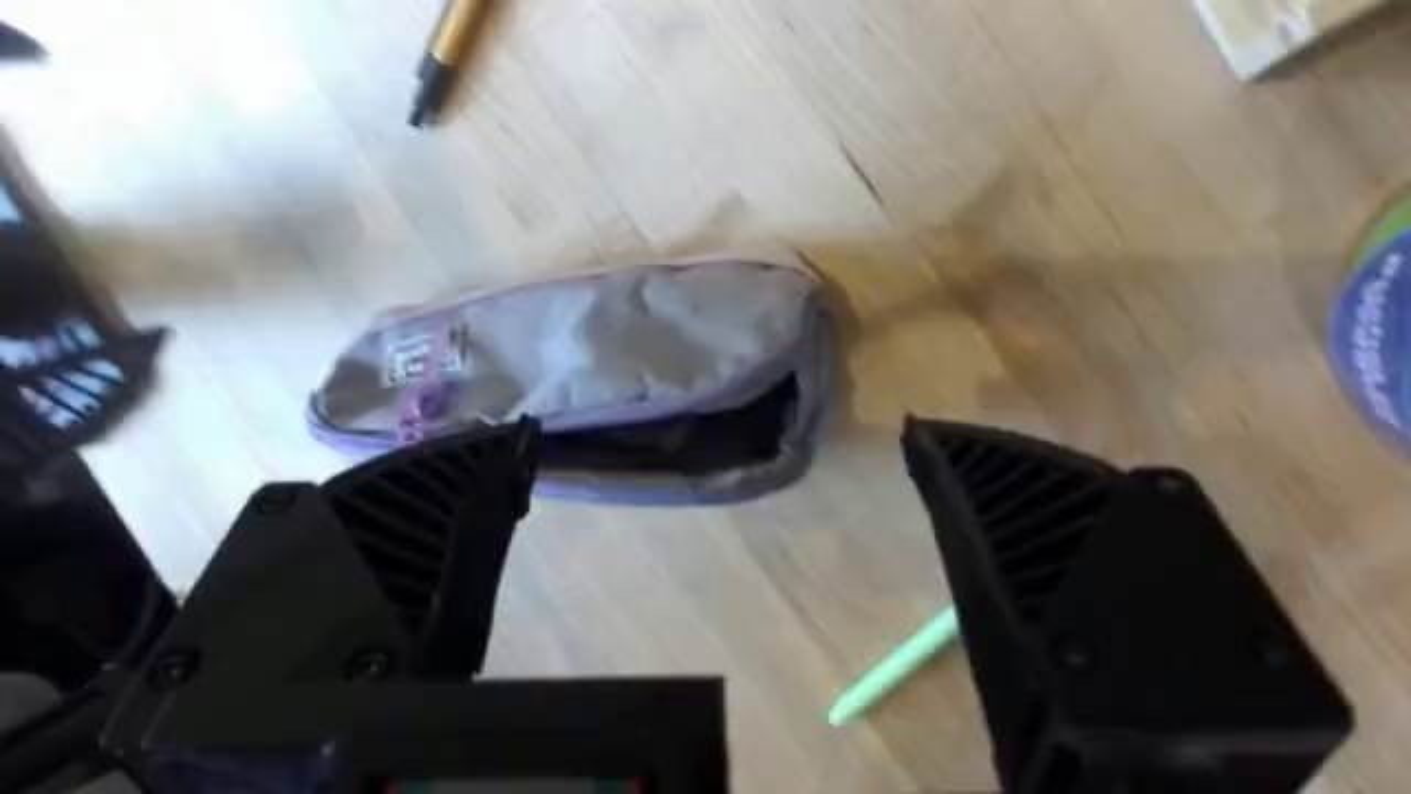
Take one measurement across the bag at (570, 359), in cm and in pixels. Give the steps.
Real size ~ 8.9 cm
Endpoints: (568, 277), (576, 497)
Size in the image = sqrt((576 - 568)**2 + (497 - 277)**2) = 220 px
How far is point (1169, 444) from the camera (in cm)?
30.9
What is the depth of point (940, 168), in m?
0.32
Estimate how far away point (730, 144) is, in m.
0.34
